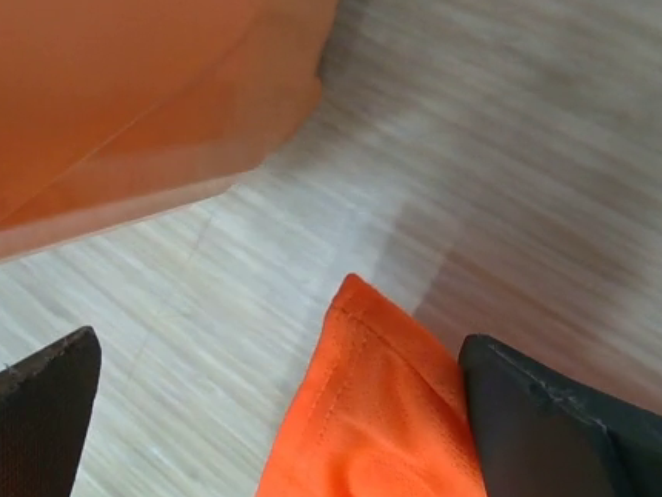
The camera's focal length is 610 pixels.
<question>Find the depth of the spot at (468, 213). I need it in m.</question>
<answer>0.183</answer>
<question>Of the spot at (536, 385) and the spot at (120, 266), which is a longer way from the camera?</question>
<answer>spot at (120, 266)</answer>
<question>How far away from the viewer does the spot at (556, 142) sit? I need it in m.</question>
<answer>0.169</answer>
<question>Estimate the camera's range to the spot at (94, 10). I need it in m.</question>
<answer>0.088</answer>
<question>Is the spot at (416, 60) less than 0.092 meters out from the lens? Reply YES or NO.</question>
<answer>NO</answer>
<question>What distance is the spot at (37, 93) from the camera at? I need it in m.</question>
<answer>0.087</answer>
